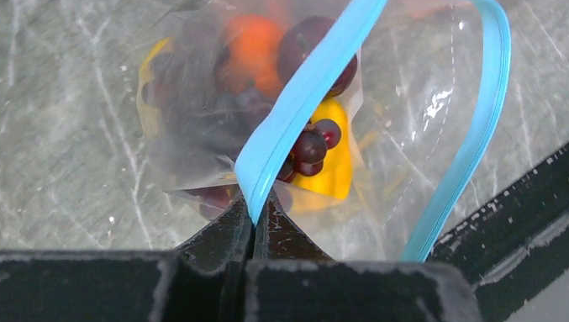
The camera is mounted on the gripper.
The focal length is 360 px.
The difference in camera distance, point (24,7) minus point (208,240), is 23.0 centimeters.
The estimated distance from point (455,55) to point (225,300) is 40.0 centimeters.
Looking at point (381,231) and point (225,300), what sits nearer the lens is point (225,300).
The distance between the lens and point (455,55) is 37.7 centimeters.
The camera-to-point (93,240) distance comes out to 34.2 centimeters.
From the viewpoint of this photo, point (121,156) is 34.0 centimeters away.
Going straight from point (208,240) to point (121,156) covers 28.8 centimeters.
